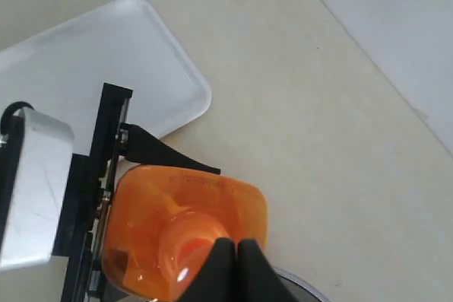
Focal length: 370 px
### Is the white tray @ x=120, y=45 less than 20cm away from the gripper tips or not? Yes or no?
no

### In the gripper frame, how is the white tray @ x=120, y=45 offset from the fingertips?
left 12.4cm, up 5.3cm, forward 33.2cm

